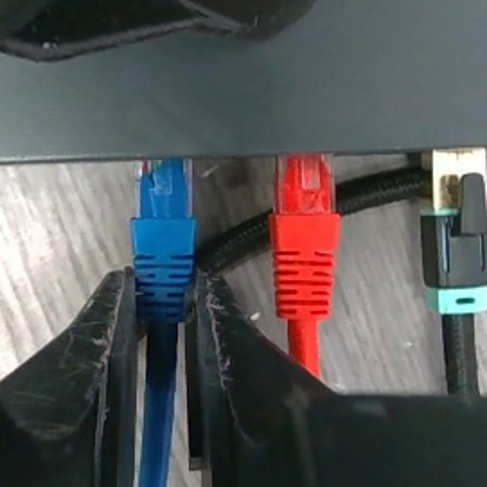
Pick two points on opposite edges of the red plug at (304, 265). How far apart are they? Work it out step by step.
True size ≈ 1.2 cm
Endpoints: (274, 265), (335, 265)
Size in the image = 335 - 274 = 61 px
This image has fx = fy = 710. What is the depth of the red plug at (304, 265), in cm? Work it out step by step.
Depth = focal length · true size / size in the image = 710 · 1.2 / 61 = 14.0 cm
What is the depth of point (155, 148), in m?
0.13
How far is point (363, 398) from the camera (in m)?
0.04
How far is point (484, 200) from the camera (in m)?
0.14
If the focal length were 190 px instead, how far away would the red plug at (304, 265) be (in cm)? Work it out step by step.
Depth = focal length · true size / size in the image = 190 · 1.2 / 61 = 3.7 cm
